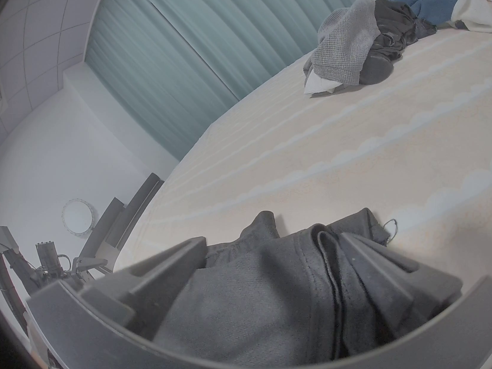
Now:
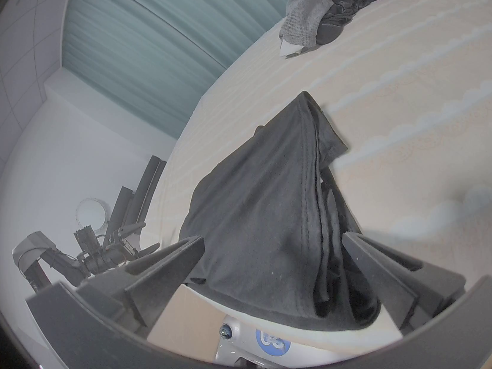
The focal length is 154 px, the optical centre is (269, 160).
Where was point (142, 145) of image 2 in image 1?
[143, 160]
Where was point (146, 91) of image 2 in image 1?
[157, 108]
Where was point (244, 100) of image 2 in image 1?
[249, 145]
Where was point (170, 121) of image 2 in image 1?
[175, 141]
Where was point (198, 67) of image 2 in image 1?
[212, 94]
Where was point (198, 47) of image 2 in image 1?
[215, 74]
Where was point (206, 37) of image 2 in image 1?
[224, 64]
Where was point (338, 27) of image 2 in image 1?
[389, 63]
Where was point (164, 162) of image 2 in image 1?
[161, 183]
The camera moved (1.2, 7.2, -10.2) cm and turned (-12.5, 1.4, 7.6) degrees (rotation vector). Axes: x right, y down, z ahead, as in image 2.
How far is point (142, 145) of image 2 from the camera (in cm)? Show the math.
Match in image 1: (143, 160)
Lens distortion: too large to triangulate
Depth: about 196.4 cm
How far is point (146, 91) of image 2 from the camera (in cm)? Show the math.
Match in image 1: (157, 108)
Lens distortion: too large to triangulate
Depth: about 162.4 cm
